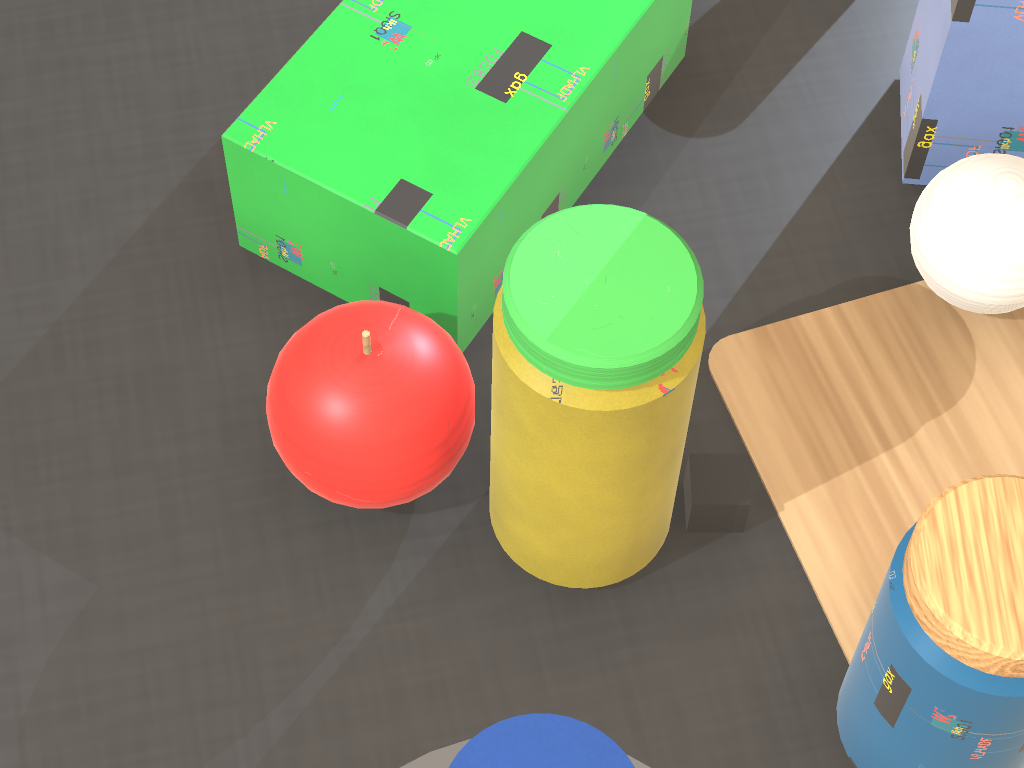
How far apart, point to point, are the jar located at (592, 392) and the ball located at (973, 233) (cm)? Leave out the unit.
18.9
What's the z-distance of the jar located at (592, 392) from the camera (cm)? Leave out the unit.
53.8
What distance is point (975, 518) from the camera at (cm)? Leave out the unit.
52.2
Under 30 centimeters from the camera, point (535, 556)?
No
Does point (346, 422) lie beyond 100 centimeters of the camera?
No
